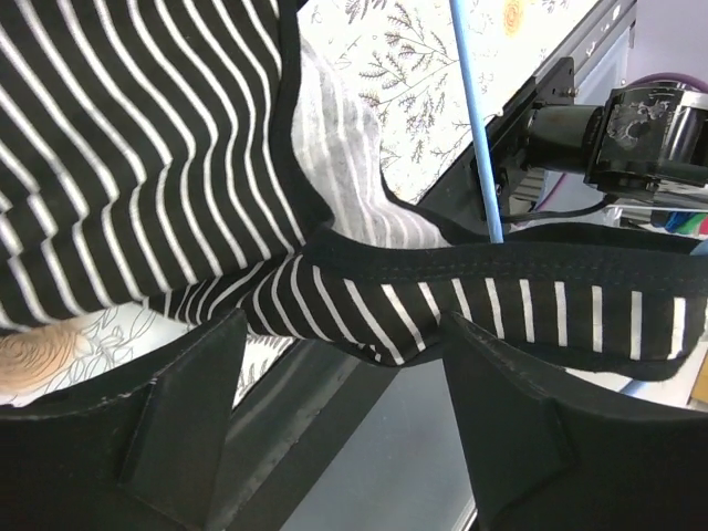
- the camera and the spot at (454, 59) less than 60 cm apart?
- Yes.
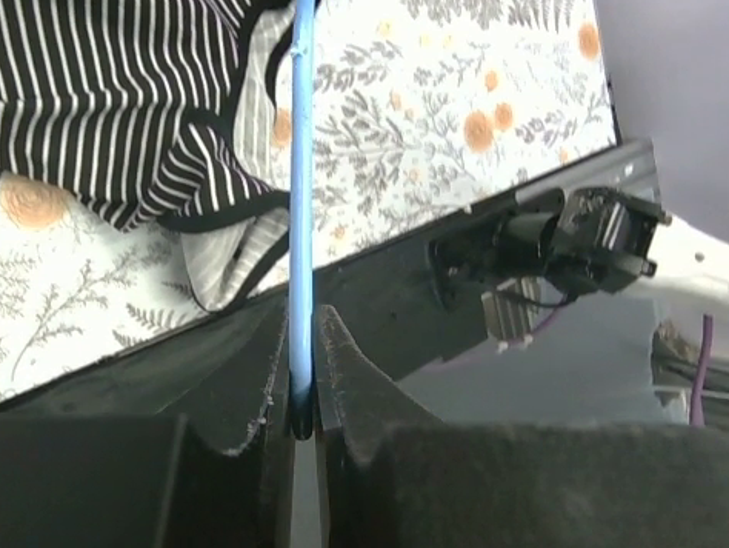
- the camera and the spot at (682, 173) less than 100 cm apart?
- Yes.
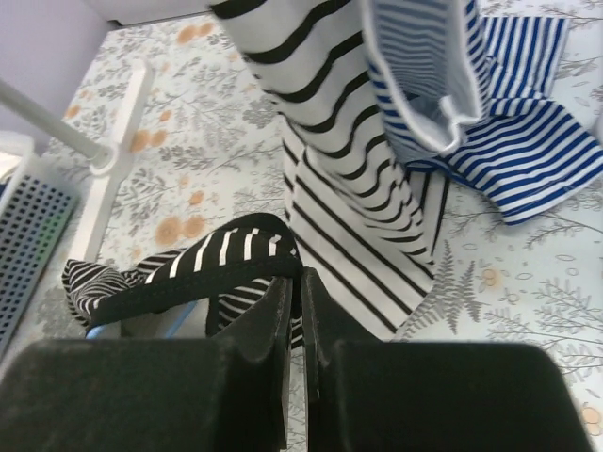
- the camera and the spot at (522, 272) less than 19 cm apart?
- No.
